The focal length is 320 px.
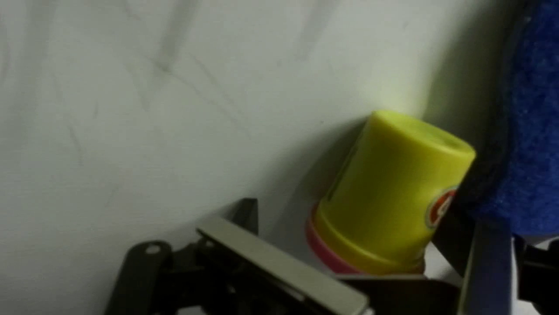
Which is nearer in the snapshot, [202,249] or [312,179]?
[202,249]

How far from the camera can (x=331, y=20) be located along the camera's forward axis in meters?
0.11

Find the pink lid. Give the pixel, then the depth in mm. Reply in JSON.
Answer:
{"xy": [322, 248], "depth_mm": 120}

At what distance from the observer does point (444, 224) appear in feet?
0.48

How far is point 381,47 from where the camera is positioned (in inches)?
4.70

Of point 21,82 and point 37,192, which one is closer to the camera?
point 21,82

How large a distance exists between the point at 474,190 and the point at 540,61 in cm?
6.0

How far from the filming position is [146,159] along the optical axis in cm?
14.0

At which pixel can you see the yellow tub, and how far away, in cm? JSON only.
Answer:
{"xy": [392, 192], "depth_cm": 10.7}

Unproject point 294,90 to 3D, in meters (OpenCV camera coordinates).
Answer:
(0.005, -0.027, 0.127)

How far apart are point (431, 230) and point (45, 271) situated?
0.20 metres

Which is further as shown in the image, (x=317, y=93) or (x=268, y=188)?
(x=268, y=188)

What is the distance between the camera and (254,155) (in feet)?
0.47

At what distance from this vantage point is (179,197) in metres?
0.15

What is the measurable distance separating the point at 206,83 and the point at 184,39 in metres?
0.02

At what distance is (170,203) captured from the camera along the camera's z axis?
15.5 cm

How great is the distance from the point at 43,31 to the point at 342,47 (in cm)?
10.3

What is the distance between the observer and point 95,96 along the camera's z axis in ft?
0.40

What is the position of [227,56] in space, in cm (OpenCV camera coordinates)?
(-1.9, -3.7, 11.7)
